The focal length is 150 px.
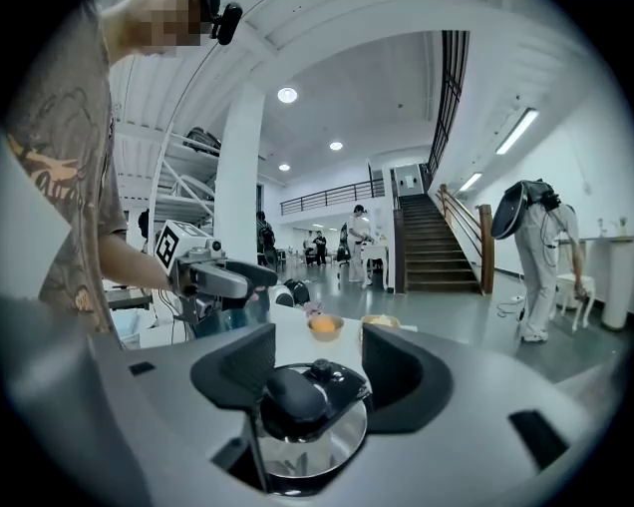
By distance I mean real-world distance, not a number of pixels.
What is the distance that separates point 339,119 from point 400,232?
506.5 cm

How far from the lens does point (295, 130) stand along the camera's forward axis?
188.41 inches

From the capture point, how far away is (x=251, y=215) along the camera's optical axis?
1067mm

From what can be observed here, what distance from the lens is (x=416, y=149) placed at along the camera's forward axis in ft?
16.53

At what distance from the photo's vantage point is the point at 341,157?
6346 millimetres

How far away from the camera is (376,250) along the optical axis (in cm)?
246.4

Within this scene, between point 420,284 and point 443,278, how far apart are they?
456mm

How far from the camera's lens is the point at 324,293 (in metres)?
2.59

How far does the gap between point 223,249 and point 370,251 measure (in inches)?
87.38

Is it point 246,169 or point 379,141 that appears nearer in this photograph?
point 246,169

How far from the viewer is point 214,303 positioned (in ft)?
0.74

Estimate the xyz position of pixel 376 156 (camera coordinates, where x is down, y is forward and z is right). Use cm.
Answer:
(-460.2, 608.0, 282.3)

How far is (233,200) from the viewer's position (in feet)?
3.12

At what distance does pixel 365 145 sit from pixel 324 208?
342.7 centimetres

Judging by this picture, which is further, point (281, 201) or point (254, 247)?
point (281, 201)

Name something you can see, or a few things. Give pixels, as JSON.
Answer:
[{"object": "lid", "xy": [307, 406]}]

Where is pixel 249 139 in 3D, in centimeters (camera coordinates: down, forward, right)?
(-94.5, 99.8, -56.0)

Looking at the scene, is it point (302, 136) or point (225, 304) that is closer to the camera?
point (225, 304)
